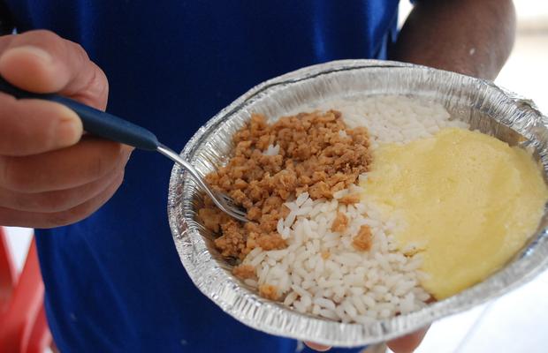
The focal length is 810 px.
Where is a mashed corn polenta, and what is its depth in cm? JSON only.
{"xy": [459, 202], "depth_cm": 38.7}
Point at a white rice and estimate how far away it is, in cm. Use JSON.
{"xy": [346, 264], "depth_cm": 38.2}
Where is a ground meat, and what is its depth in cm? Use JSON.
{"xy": [284, 174], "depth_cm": 41.0}
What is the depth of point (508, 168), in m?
0.40
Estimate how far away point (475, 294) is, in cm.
34.9
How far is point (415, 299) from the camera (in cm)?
36.8
